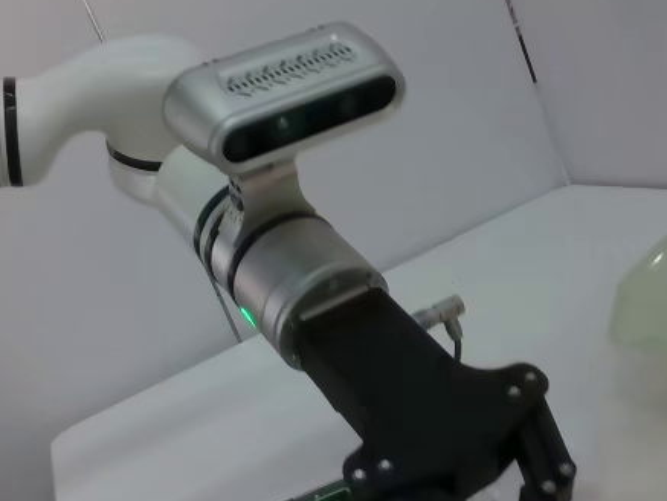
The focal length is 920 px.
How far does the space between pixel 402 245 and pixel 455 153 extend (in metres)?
0.11

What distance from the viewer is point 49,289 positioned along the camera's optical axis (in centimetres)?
87.3

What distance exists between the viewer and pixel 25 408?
2.878ft

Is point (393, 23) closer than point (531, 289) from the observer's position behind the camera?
No

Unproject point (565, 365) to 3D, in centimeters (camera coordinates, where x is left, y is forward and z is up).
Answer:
(-14.8, 58.7, -7.4)

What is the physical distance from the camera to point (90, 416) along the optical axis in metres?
0.90

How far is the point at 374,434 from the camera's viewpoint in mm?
332

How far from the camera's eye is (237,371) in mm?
843

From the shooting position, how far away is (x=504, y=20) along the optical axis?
0.97 metres

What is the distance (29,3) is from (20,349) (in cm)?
31.2

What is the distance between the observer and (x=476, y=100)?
38.28 inches

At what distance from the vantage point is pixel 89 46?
858 millimetres

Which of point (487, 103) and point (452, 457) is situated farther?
point (487, 103)

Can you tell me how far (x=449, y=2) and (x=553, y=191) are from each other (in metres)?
0.23

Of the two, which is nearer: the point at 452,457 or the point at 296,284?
the point at 452,457

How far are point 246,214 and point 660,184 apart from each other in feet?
1.86

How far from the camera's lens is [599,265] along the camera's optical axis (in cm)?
74.1

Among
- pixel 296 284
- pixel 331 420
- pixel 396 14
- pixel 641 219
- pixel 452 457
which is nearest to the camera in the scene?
pixel 452 457

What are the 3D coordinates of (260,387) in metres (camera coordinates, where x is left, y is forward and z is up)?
(0.062, 0.778, -0.115)

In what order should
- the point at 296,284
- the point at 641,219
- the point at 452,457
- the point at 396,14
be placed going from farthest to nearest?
1. the point at 396,14
2. the point at 641,219
3. the point at 296,284
4. the point at 452,457

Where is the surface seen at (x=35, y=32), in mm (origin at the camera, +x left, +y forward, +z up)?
(265, 845, 194)

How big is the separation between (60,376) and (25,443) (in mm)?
70

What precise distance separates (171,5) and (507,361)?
47.5 centimetres
